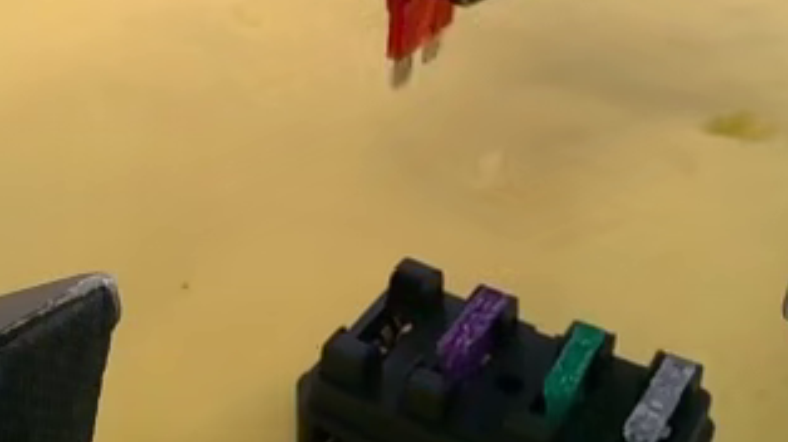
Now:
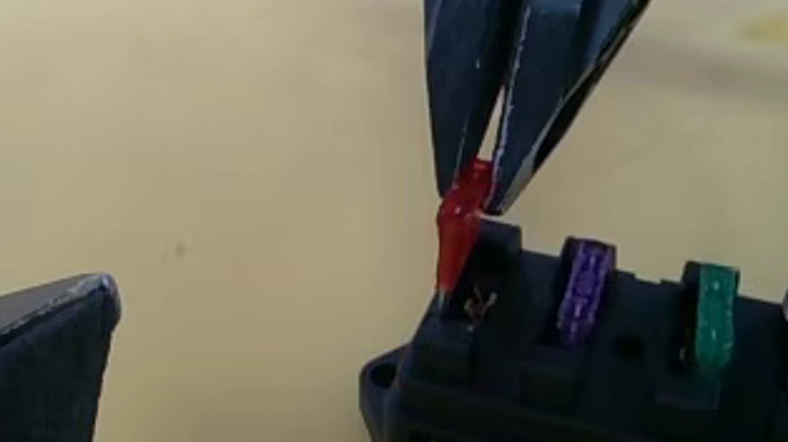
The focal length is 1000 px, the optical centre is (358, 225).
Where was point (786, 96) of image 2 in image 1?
[740, 186]
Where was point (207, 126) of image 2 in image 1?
[213, 179]
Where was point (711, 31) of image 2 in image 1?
[679, 123]
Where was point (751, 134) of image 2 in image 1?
[705, 218]
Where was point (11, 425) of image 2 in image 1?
on the gripper
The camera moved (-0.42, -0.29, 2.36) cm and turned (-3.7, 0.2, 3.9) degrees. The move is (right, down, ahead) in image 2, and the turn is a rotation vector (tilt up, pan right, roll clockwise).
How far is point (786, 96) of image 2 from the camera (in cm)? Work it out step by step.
Same point in image 1: (740, 186)
Lens distortion: small
With the camera's turn undone = (740, 186) rotated by (3.7, -0.2, -3.9) degrees = (732, 95)
Parallax in x = 732 - 786 = -54 px
Pixels from centre = 732 - 358 = 374 px
Depth = (focal length · move right - pixels from centre · move ahead) / parallax = (1000 · (-0.42) - 374 · 2.36) / (-54) = (-420 - 882.64) / (-54) = -1302.64 / (-54) = 24.1 cm
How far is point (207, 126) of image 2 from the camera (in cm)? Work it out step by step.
Same point in image 1: (213, 179)
Lens distortion: small
With the camera's turn undone = (213, 179) rotated by (3.7, -0.2, -3.9) degrees = (204, 124)
Parallax in x = 204 - 207 = -3 px, too small to triangulate
Depth ≈ 24.4 cm
